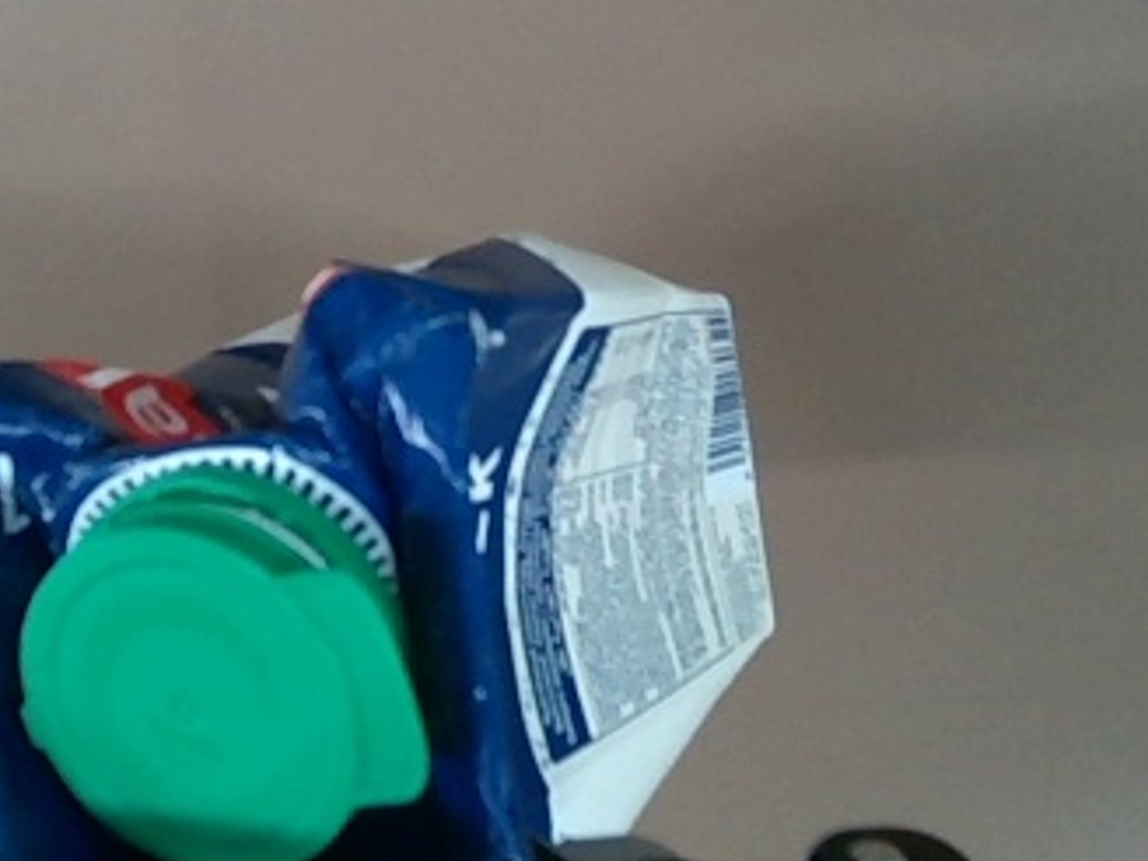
[INFO] the green cap at (x=222, y=698) breadth: 3.0 centimetres.
[INFO] the green cap at (x=222, y=698) distance from viewpoint: 10.0 centimetres.
